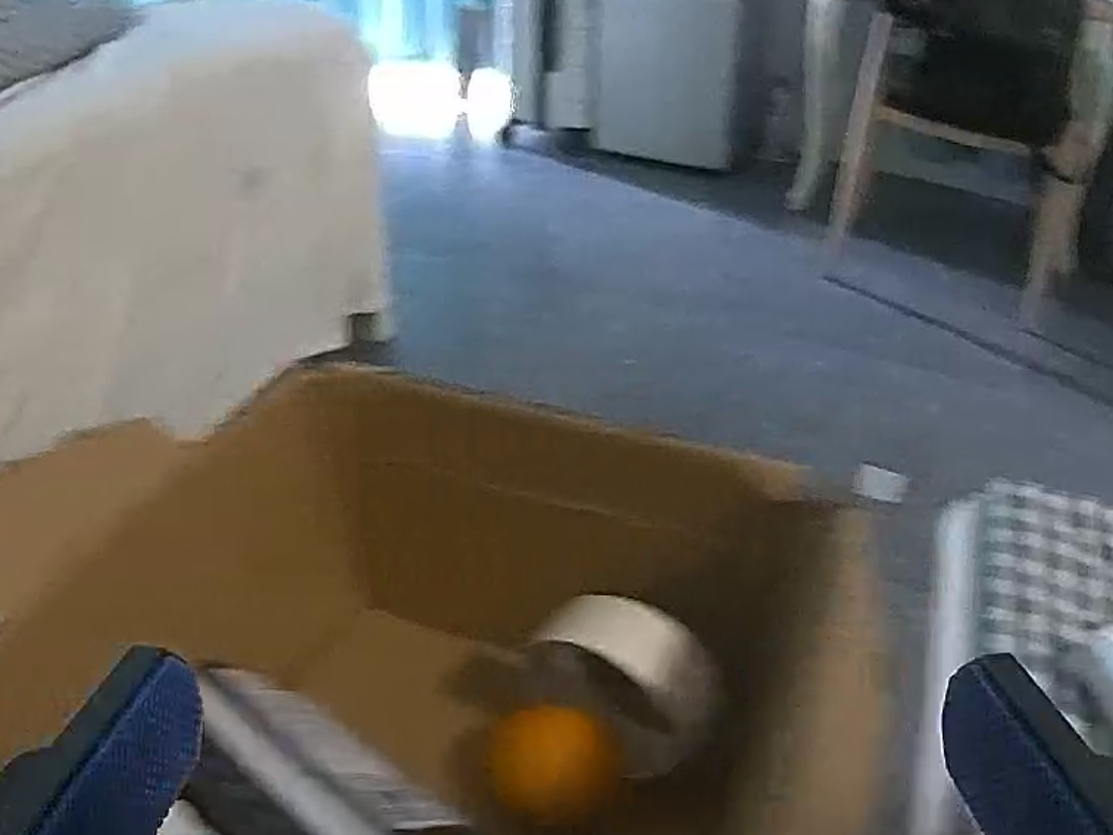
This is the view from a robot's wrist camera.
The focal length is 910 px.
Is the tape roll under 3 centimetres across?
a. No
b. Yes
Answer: a.
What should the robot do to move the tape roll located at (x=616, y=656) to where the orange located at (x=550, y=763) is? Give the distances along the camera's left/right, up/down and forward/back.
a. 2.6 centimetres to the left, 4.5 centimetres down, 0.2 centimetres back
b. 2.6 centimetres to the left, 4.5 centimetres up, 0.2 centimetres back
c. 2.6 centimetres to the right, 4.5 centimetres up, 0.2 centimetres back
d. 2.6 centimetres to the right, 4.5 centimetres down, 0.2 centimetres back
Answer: a.
